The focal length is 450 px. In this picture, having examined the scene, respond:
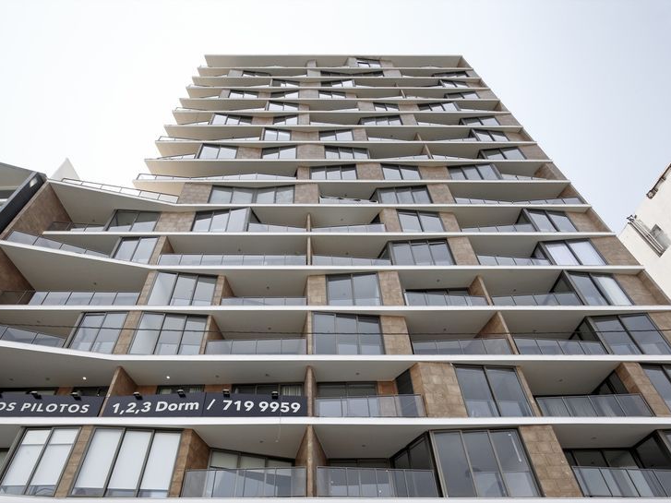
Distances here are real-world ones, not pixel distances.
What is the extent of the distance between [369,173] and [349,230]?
6.21 m

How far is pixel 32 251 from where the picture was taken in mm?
20189

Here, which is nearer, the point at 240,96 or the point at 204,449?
the point at 204,449

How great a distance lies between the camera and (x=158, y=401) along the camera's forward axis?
52.5 ft

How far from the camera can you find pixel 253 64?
45871 mm

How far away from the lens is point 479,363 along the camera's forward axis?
17.9 m

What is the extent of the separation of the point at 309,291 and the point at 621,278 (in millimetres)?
15613

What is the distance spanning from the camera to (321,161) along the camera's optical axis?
29.4m

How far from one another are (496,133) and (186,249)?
81.1 feet

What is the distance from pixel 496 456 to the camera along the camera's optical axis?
1505cm

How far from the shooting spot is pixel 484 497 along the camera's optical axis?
13753 millimetres

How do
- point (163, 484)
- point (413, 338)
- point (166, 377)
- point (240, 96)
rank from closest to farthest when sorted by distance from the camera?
point (163, 484) → point (166, 377) → point (413, 338) → point (240, 96)

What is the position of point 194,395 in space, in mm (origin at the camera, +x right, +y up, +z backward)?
(-5131, -5225, -16194)

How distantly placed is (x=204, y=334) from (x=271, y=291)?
15.2 feet

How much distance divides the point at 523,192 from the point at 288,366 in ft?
64.1

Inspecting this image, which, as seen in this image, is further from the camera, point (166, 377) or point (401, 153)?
point (401, 153)

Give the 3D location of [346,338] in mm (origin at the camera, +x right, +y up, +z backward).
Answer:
(455, -3624, -18798)

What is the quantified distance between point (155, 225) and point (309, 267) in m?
9.22

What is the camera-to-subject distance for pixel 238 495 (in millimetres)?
13753

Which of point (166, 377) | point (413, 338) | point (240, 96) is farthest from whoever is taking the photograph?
point (240, 96)

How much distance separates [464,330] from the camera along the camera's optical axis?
21.1 meters

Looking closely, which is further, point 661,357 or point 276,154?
point 276,154

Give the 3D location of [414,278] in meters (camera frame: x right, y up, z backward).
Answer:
(3.90, -1.32, -22.23)
